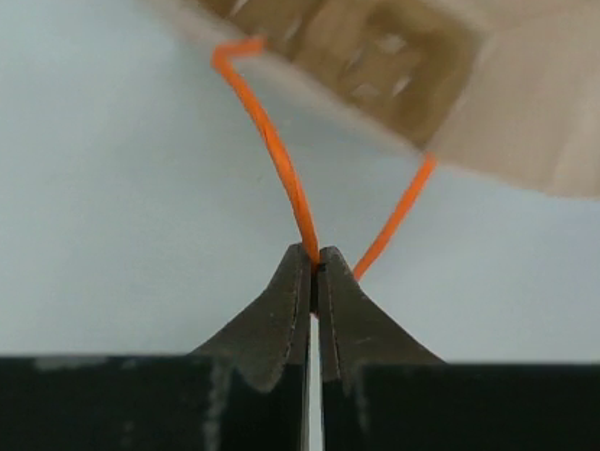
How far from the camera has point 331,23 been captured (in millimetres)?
366

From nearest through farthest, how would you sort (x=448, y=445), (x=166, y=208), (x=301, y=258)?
(x=448, y=445) < (x=301, y=258) < (x=166, y=208)

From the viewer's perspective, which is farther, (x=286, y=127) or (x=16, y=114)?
(x=286, y=127)

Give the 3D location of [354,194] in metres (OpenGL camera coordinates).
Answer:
(0.046, 0.026, -0.467)

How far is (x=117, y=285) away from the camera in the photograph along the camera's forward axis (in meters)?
0.390

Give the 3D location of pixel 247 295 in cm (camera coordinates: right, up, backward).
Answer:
(-3.8, -5.1, -42.1)

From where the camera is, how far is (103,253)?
39.1 centimetres

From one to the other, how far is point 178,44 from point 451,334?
324 millimetres

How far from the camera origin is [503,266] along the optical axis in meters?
0.509

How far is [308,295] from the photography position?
0.369 feet

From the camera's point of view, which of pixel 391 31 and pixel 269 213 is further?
pixel 269 213

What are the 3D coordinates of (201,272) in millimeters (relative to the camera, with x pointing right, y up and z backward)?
(-70, -33, -412)

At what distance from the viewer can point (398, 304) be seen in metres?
0.463

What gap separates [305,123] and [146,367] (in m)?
0.438

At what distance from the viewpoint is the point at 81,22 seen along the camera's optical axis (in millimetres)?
412

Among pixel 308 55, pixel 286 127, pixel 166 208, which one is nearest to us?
pixel 308 55

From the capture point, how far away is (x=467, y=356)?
1.571 ft

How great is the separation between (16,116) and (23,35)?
6.1cm

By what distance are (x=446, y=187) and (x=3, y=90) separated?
14.06 inches

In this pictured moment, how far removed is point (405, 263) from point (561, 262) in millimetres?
175

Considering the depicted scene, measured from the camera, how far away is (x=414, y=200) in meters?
0.483

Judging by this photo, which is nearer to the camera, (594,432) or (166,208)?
(594,432)

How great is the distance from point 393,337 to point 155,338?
0.331m
